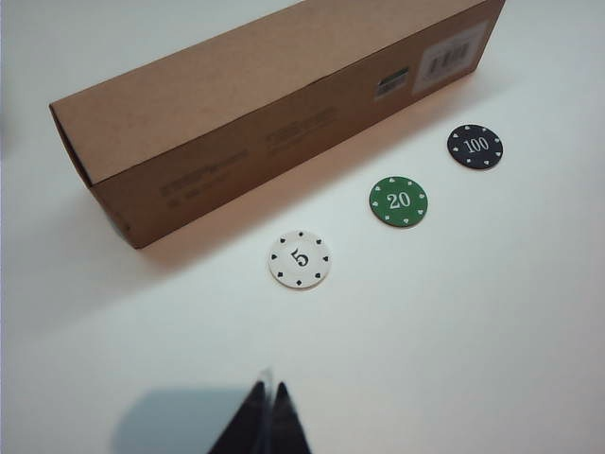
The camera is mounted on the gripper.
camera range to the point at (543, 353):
24 centimeters.
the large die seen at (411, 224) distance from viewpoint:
No large die in this image.
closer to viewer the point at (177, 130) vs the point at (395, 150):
The point at (177, 130).
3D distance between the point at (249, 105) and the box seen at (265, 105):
1 centimeter.
